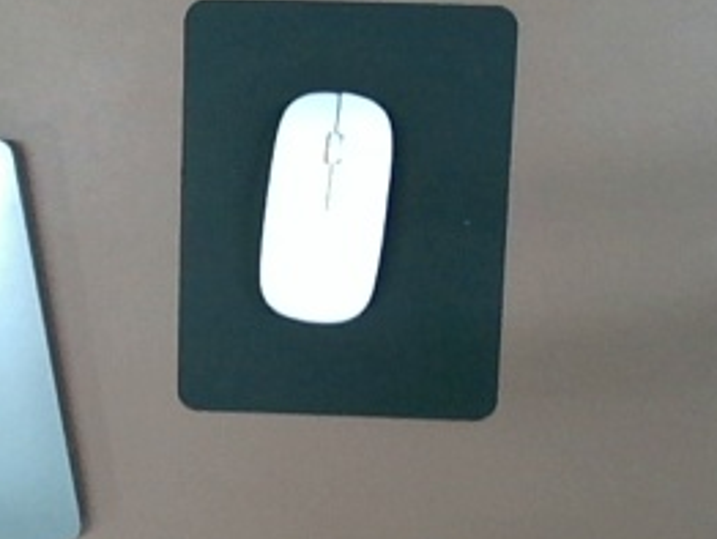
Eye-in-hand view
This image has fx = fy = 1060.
Q: Taking 23 centimetres as the threshold, is the point at (x=359, y=425) beyond it from the camera?
A: Yes
Q: Taking 73 centimetres as the threshold, is the point at (x=272, y=250) beyond it from the camera?
A: No
Q: Taking 27 centimetres as the threshold, is the point at (x=305, y=403) beyond it from the camera?
A: Yes
Q: Taking 30 centimetres as the threshold, is the point at (x=688, y=365) beyond it from the camera?
A: Yes
Q: Taking 90 centimetres as the threshold, is the point at (x=488, y=326) beyond it from the camera?
A: No
